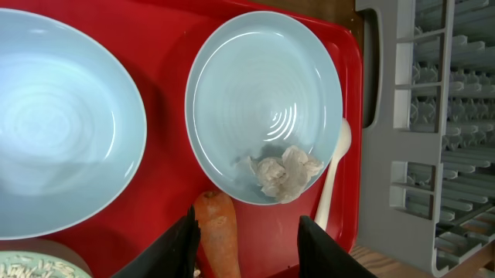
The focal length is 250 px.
Input: Estimate the distance from the camera to the carrot. (in millimetres)
Output: 206 mm
Input: Is the pale blue bowl located at (264, 93) less than 280 mm from the gripper's fingertips? (yes/no)
Output: yes
Input: Is the gripper currently to the right of the red tray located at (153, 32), so that it must move left? (yes/no)
Output: yes
Input: Tell me if the tool tip is pointed at the carrot with no more than 30 mm of miss. (yes/no)
Output: no
Input: On the wrist camera, does the arm need to shift up or down to be pointed dead at the red tray?
Output: up
Input: How far must I push the gripper forward so the fingertips line up with the red tray? (in millimetres)
Output: 149 mm
